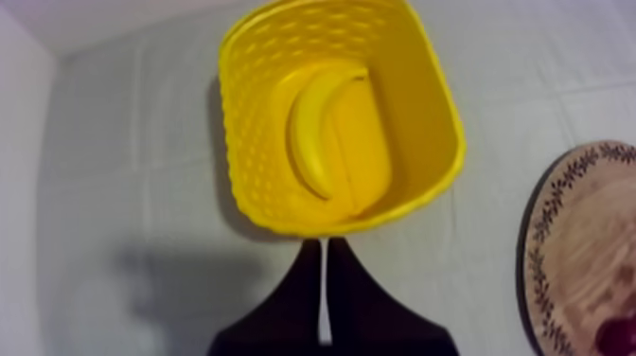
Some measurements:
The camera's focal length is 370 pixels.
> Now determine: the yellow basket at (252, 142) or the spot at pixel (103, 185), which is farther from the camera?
The spot at pixel (103, 185) is the farther one.
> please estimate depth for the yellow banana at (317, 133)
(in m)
Roughly 0.392 m.
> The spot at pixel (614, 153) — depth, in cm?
I'd estimate 36.5 cm.
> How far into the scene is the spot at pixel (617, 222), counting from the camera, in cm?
Around 35.0 cm.
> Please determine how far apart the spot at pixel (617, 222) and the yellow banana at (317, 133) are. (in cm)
Around 40.0 cm, point to point.
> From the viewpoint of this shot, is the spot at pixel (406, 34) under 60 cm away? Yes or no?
Yes.
